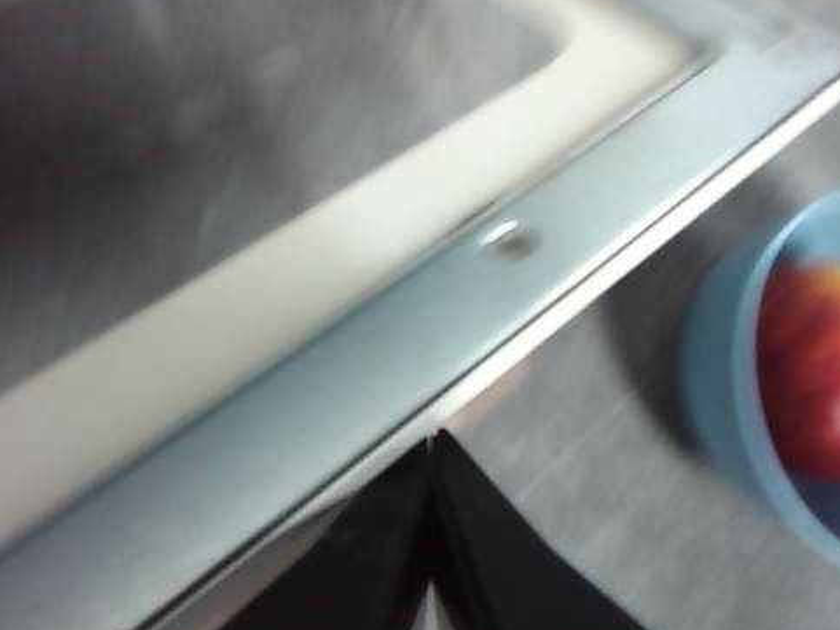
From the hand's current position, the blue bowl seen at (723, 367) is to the right.
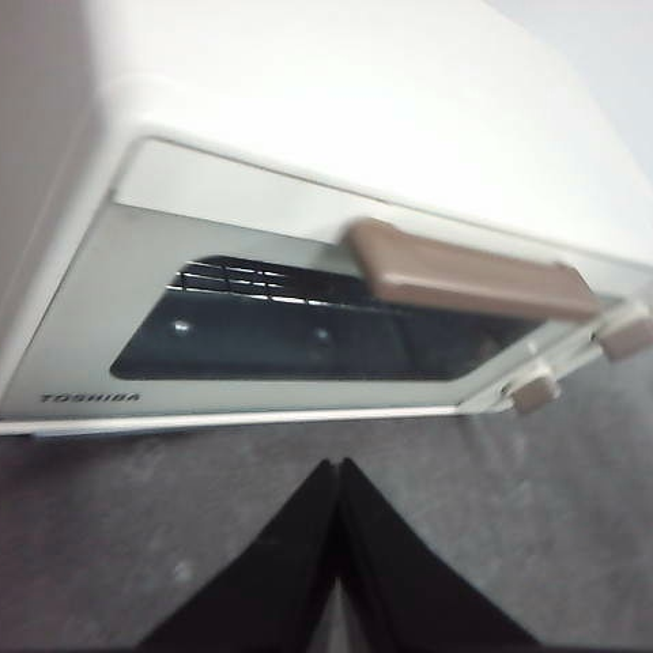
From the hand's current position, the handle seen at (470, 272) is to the right.
